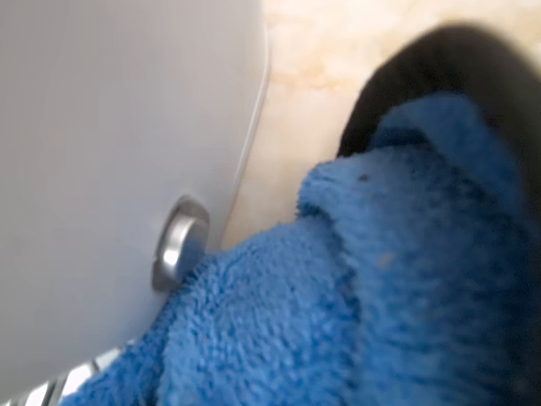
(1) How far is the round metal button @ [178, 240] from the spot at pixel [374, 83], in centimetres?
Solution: Estimated: 5.7 cm.
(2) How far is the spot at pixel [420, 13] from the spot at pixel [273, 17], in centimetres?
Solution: Estimated: 5.0 cm.
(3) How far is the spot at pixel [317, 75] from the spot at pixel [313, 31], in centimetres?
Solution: Estimated: 1.5 cm.
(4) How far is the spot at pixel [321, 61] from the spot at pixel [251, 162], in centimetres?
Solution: Estimated: 4.1 cm.
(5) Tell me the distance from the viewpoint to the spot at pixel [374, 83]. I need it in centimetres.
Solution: Looks like 8.7 cm.
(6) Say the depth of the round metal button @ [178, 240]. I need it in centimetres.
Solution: Around 6.8 cm.
